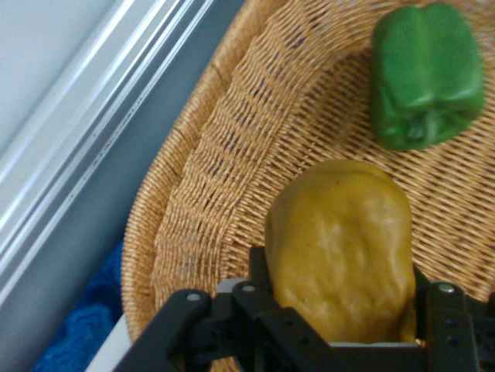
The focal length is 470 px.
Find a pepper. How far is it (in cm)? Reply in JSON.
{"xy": [339, 256], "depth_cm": 14.1}
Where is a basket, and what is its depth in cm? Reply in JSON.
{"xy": [277, 105], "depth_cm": 34.2}
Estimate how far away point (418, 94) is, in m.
0.273
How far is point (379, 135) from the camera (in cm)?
31.2
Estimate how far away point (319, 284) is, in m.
0.139
